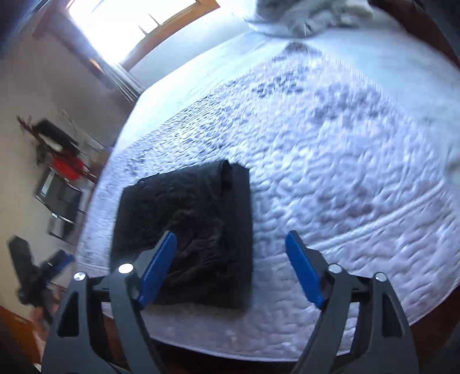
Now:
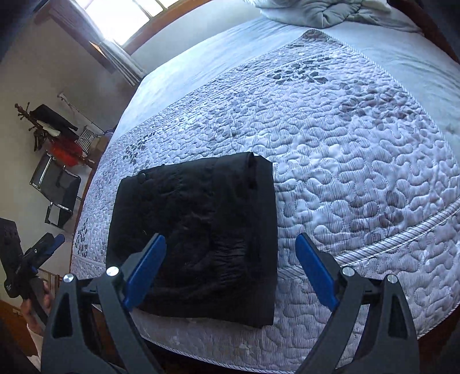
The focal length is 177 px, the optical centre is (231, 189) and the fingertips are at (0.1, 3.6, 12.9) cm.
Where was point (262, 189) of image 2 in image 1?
[237, 190]
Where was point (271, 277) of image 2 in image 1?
[246, 266]
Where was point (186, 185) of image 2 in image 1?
[174, 188]
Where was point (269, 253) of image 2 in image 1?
[242, 243]
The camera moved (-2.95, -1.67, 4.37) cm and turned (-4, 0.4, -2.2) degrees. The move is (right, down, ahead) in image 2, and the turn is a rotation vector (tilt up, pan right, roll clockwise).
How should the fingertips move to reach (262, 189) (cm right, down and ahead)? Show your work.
In image 1: (237, 190)
Lens distortion: small
Corrected for the turn = (237, 190) rotated by (4, -0.4, 2.2) degrees = (236, 178)
Shift in x = 236 − 262 = -26 px
Pixels from centre = 236 − 231 = 5 px
Depth = (focal length × move right − pixels from centre × move ahead) ÷ shift = (177 × (-2.95) − 5 × 4.37) ÷ (-26) = (-522.15 − 21.85) ÷ (-26) = -544 ÷ (-26) = 20.9 cm
Right of the camera = (x − centre x) × depth ÷ focal length = (262 − 231) × 20.9 ÷ 177 = 3.7 cm
Down from the camera = (y − centre y) × depth ÷ focal length = (189 − 189) × 20.9 ÷ 177 = 0.0 cm
Offset = (right, down, depth) − fingertips = (3.7, 0.0, 20.9) − (0.1, 3.6, 12.9) = (3.6, -3.6, 8.0) cm
Would the fingertips close on that exact spot? no
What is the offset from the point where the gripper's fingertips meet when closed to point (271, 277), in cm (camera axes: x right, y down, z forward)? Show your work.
In image 1: (246, 266)
Lens distortion: too large to triangulate
Estimated depth ≈ 17.3 cm
Right of the camera ≈ 4.4 cm
Down from the camera ≈ 9.7 cm
Offset = (right, down, depth) − fingertips = (4.4, 9.7, 17.3) − (0.1, 3.6, 12.9) = (4.3, 6.1, 4.4) cm
Would the fingertips close on that exact spot? no
